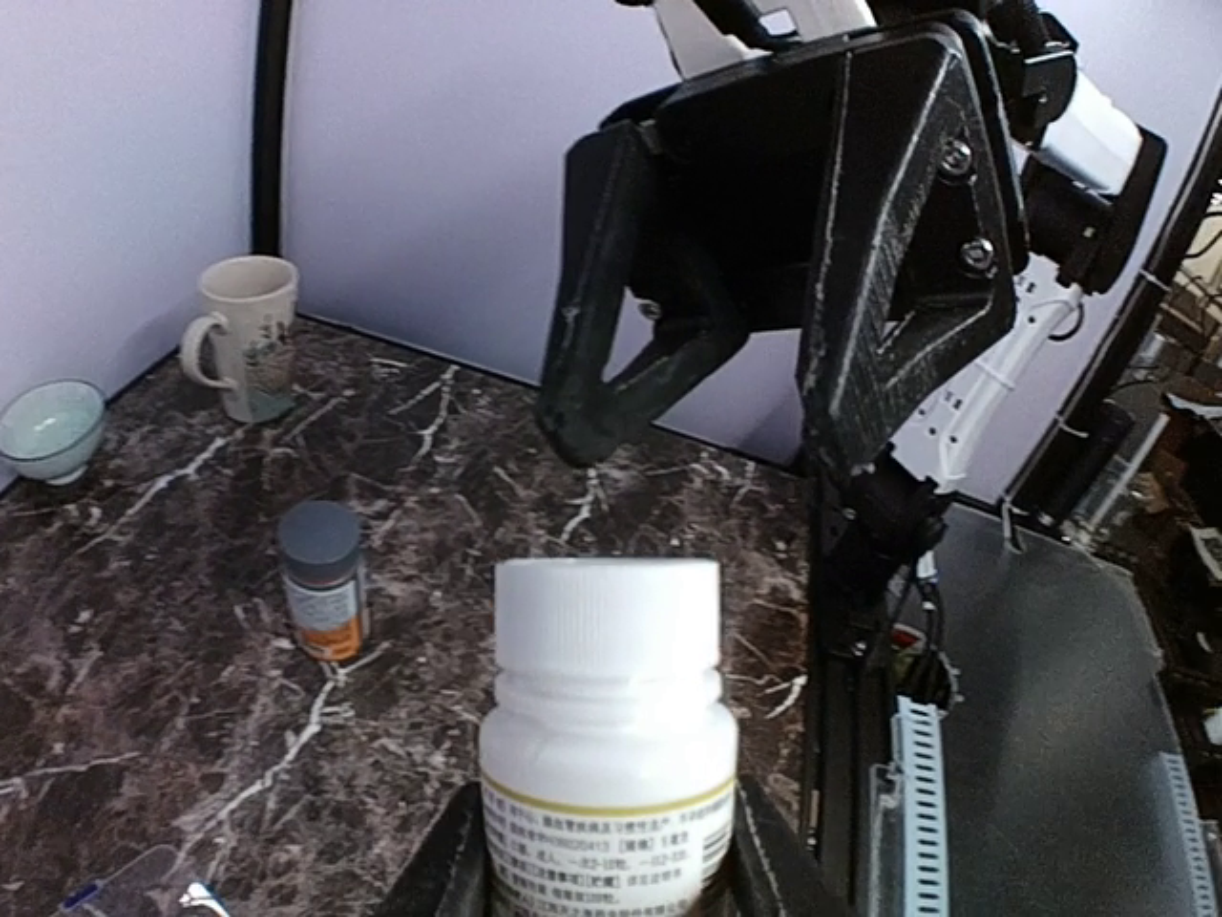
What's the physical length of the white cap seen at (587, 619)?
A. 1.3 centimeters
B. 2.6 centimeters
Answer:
B. 2.6 centimeters
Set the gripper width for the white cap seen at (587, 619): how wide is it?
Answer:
1.3 centimeters
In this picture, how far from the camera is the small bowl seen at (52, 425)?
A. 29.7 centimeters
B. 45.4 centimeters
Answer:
B. 45.4 centimeters
